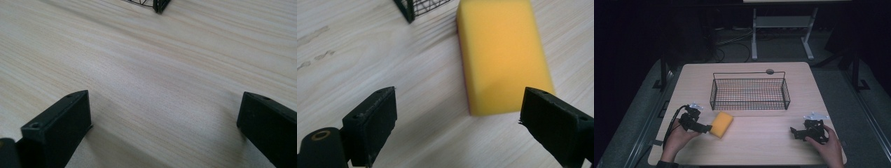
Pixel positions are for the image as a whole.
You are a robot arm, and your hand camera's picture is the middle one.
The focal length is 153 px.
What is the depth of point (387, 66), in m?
0.150
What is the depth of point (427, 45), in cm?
15.9
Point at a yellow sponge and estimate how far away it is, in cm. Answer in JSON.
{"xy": [504, 55], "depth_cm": 13.3}
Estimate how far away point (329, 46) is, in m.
0.149
